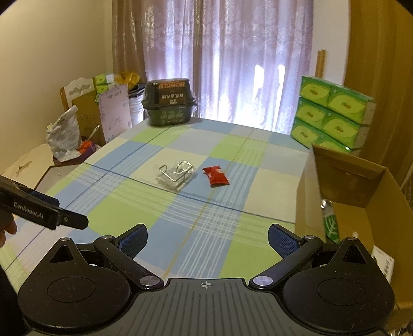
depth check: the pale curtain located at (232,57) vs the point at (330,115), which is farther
The pale curtain located at (232,57) sits farther back.
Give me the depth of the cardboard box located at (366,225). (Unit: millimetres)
Roughly 326 millimetres from the viewpoint.
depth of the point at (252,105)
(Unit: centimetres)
Close to 147.4 centimetres.
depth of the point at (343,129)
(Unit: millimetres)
Roughly 450 millimetres.
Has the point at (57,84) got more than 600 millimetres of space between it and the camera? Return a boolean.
True
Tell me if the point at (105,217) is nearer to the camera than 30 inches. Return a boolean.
True
